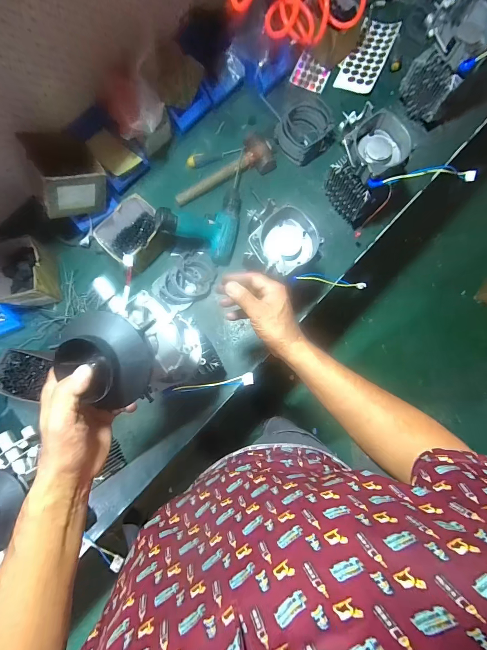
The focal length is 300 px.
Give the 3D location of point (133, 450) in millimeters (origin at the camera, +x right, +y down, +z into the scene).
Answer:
(-264, 301, 720)

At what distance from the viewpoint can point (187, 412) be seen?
28.93 inches

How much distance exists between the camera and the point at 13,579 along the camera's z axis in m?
0.265

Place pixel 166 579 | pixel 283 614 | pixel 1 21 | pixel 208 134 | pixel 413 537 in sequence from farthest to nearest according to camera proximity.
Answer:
pixel 208 134 > pixel 1 21 > pixel 166 579 > pixel 413 537 > pixel 283 614

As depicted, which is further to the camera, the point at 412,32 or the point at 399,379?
the point at 399,379

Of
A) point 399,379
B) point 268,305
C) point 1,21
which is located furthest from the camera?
point 399,379

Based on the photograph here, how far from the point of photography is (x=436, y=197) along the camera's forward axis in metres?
1.392

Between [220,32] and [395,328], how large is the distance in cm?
130.1

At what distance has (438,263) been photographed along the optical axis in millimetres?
1485

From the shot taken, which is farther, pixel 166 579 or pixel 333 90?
pixel 333 90

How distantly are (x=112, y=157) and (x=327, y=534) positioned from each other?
34.40 inches

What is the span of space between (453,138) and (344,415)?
856 millimetres

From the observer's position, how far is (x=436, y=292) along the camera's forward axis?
147.2 centimetres

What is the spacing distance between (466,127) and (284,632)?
1103mm

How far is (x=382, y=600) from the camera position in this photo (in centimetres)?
16.7

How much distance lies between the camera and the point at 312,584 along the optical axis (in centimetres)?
18.5

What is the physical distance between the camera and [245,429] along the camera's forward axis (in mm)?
1521

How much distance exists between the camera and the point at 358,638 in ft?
0.495

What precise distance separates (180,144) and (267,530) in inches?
35.38

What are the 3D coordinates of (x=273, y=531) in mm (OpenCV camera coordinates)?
(24, 165, 240)

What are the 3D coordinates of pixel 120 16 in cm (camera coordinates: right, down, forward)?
(-25.6, -63.9, 62.2)

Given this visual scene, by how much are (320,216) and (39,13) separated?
0.697 metres

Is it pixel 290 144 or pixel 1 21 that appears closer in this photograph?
pixel 1 21
